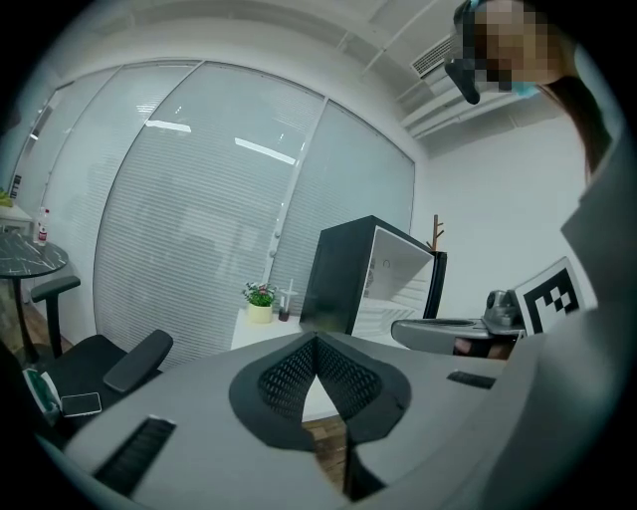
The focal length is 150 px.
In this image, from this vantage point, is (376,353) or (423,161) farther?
(423,161)

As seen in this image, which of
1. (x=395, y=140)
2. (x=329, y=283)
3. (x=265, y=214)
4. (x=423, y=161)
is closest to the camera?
(x=329, y=283)

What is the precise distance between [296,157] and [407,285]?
930mm

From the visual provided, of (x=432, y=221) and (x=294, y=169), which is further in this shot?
(x=432, y=221)

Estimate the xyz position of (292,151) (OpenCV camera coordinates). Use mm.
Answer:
(-163, -629, 801)

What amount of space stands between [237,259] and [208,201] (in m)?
0.339

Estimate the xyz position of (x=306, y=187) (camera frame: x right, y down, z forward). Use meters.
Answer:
(-0.077, -0.402, 0.847)

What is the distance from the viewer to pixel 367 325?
0.667m

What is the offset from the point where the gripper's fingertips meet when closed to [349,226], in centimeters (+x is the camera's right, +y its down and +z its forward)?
(9.3, -14.7, 37.2)

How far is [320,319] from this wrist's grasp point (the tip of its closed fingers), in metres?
0.424

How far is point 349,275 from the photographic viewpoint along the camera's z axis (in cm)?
41.9

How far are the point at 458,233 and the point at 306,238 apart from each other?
133.0 centimetres

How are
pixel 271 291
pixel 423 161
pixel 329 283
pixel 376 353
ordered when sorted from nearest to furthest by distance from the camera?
pixel 376 353
pixel 329 283
pixel 271 291
pixel 423 161

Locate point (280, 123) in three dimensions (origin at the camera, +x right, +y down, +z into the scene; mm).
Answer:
(-248, -845, 759)

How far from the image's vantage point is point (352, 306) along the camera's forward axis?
0.378 metres

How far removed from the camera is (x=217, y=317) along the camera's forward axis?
2.220 ft

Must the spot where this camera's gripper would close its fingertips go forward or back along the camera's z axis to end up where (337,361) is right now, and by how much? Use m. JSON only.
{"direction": "back", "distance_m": 0.034}

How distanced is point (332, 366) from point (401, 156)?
172.5 cm

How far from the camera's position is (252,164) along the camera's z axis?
0.719m

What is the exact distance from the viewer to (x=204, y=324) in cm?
64.6

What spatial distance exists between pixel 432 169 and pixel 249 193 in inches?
74.89

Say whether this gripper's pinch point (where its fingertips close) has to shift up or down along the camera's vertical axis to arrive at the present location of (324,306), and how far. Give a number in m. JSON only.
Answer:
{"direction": "down", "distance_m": 0.122}

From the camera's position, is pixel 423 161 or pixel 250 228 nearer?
pixel 250 228

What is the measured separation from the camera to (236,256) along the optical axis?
28.16 inches

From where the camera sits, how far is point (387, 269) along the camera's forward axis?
712 mm

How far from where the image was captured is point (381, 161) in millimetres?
1091

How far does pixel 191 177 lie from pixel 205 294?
2.028 feet
